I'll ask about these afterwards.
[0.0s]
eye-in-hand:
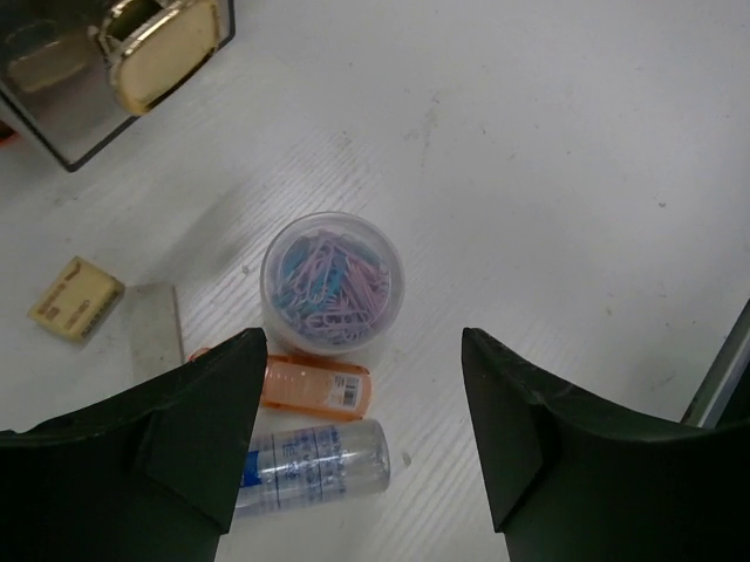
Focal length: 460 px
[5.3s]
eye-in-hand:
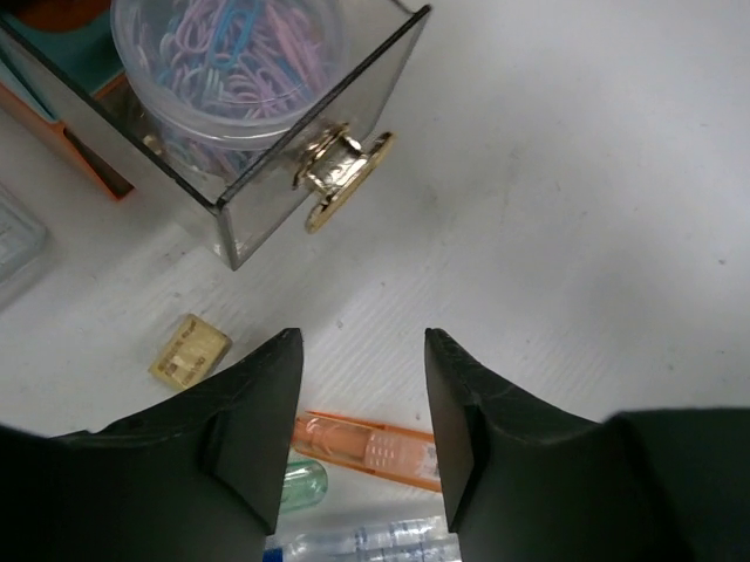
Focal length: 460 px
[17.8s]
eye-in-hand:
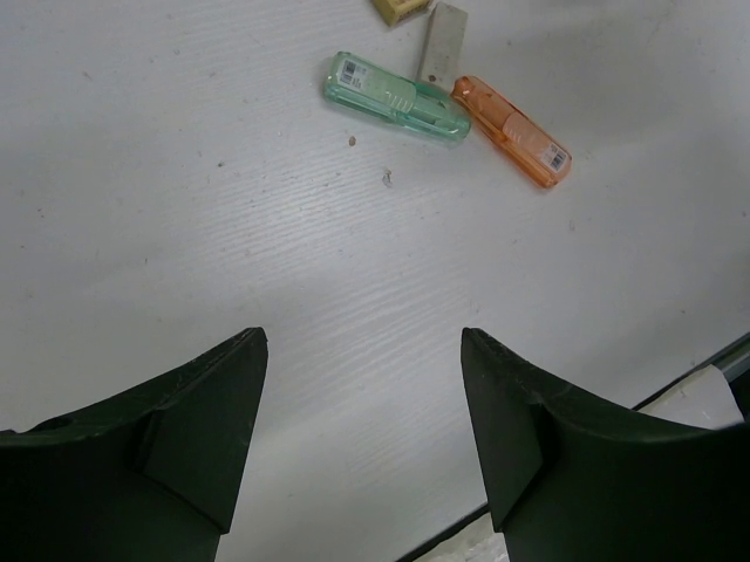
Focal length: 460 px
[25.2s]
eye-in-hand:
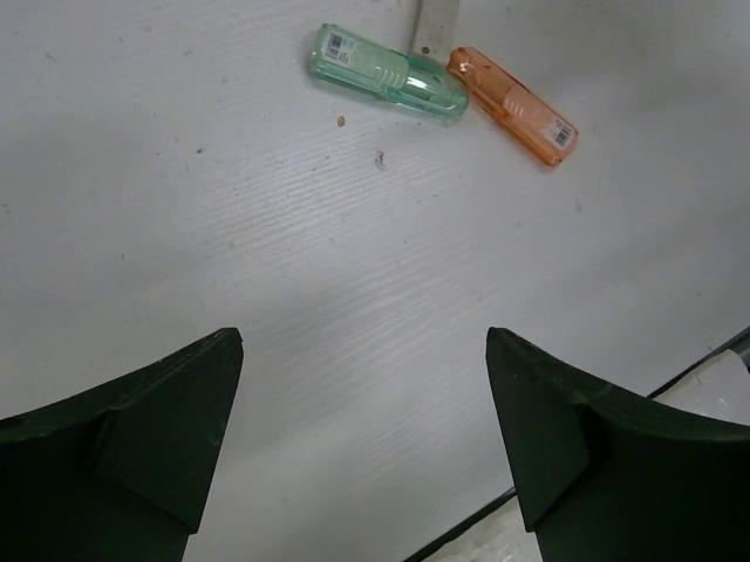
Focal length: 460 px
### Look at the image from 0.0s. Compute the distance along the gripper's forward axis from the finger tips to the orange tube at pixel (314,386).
0.017 metres

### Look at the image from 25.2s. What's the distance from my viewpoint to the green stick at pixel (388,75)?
0.229 metres

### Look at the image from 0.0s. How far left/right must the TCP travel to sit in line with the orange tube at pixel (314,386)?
left: 0.024 metres

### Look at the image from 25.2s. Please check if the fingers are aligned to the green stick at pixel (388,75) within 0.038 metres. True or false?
true

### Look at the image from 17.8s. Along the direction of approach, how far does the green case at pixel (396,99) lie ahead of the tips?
0.153 metres

